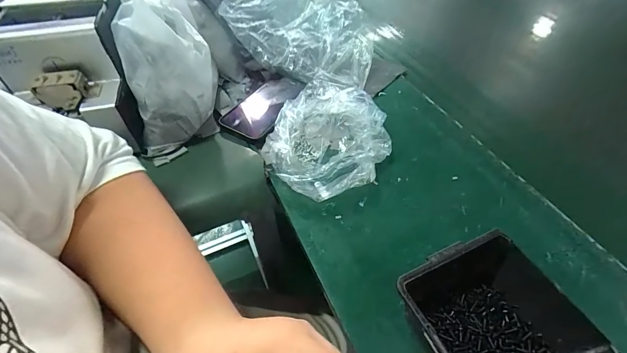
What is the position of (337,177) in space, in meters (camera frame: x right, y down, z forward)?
(0.029, 0.001, 0.387)

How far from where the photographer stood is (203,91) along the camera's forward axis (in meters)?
0.43

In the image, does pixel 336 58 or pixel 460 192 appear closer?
pixel 460 192

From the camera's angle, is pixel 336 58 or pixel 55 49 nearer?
pixel 55 49

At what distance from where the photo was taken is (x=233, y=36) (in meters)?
0.52

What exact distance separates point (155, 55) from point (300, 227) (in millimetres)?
260

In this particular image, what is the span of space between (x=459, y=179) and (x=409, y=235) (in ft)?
0.36

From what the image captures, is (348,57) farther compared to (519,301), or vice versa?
(348,57)

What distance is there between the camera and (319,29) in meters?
0.57

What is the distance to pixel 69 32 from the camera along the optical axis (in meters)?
0.36

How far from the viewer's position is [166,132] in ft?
1.36

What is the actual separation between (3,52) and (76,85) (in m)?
0.08

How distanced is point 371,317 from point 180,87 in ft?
1.14

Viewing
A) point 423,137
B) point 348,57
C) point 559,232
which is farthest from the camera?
point 348,57

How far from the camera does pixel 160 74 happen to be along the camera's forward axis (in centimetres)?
38.8

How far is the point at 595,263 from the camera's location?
33.3cm

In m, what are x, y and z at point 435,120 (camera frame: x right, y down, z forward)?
(0.179, -0.083, 0.475)

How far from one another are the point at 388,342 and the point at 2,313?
0.875 feet

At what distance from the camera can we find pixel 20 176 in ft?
0.71

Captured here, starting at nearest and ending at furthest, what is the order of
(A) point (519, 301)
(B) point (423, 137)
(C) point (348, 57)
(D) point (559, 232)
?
(A) point (519, 301) < (D) point (559, 232) < (B) point (423, 137) < (C) point (348, 57)

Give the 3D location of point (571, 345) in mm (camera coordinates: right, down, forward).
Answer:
(209, 137, 262)

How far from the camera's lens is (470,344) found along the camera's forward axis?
0.903 feet

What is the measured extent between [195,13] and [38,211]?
1.262 ft
